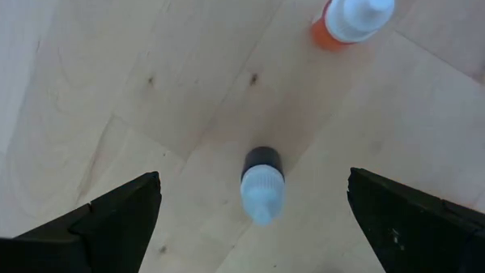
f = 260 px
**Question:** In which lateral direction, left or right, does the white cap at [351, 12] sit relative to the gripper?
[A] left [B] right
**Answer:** B

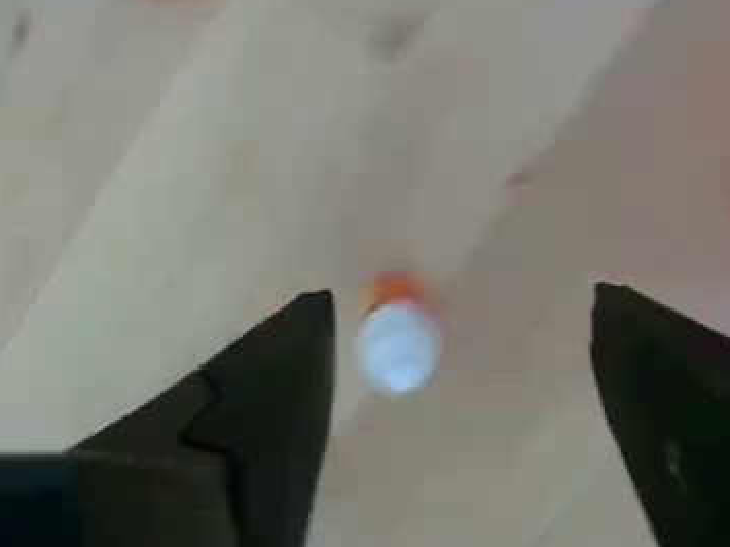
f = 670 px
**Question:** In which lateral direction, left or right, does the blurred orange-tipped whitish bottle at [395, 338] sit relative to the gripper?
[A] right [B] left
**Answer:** B

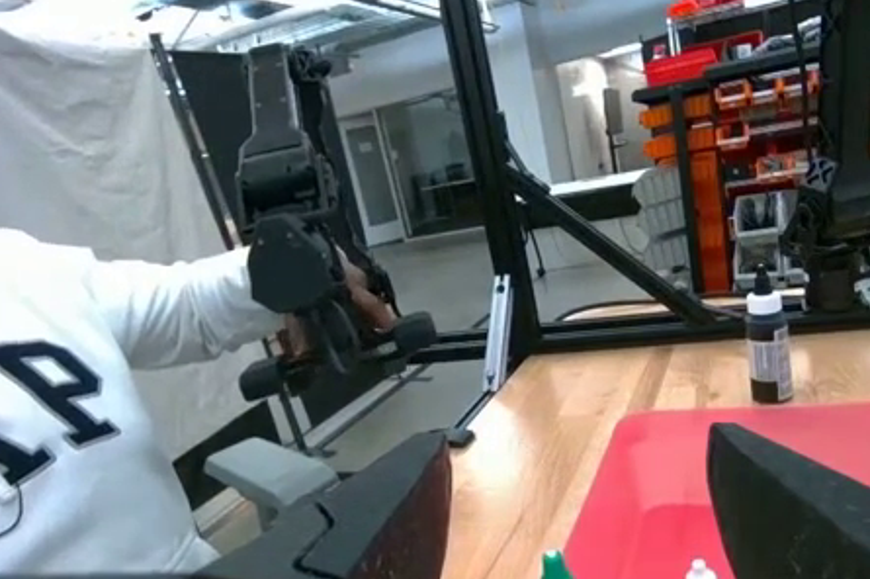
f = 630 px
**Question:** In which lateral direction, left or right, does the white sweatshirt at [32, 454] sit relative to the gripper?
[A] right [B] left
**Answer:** B

